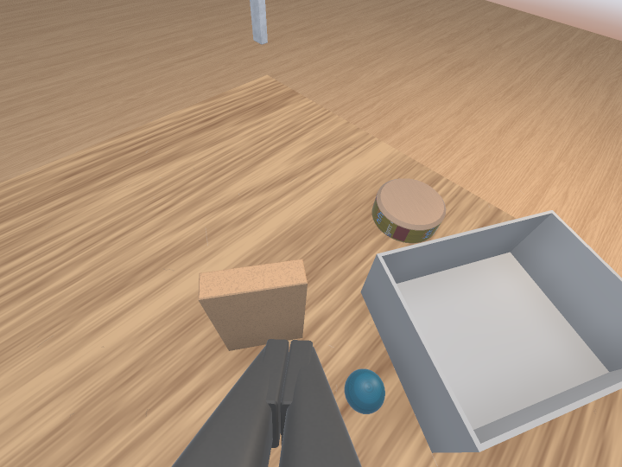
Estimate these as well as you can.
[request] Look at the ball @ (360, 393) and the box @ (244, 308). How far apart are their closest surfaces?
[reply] Approximately 55 mm
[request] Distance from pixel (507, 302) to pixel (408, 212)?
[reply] Approximately 143 mm
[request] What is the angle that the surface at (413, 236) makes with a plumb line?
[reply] Approximately 0°
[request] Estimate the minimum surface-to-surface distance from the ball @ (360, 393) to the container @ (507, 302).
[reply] Approximately 22 mm
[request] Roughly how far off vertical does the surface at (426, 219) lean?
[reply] Approximately 89°
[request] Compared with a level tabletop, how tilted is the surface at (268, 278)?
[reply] Approximately 0°
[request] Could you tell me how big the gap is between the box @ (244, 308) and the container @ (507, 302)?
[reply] Approximately 73 mm
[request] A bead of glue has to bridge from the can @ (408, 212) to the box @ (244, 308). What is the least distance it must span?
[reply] Approximately 150 mm
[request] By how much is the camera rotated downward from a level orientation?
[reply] Approximately 53°
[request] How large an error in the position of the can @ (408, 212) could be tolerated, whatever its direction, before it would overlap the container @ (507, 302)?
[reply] Approximately 39 mm
